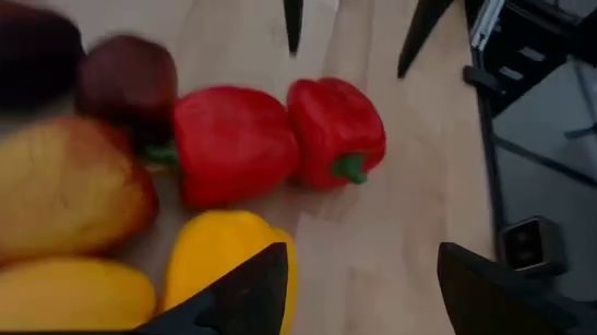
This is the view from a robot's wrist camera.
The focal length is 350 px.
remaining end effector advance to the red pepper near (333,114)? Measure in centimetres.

15.1 cm

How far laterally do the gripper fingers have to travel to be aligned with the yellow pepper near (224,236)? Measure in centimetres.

6.8 cm to the left

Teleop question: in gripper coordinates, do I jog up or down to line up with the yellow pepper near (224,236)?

Down

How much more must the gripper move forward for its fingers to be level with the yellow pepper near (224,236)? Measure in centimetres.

7.0 cm

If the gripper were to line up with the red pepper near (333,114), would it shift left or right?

Left

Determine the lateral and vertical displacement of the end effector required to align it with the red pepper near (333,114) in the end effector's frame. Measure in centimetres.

1.1 cm to the left and 2.8 cm up

